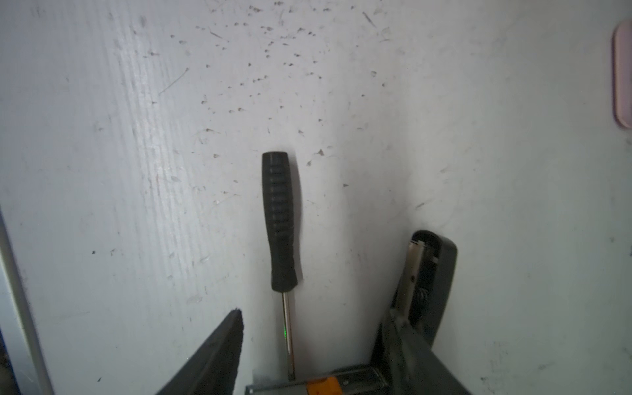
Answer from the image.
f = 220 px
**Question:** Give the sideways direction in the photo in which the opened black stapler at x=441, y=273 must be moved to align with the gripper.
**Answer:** left

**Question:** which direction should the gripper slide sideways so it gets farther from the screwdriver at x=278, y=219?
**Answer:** right

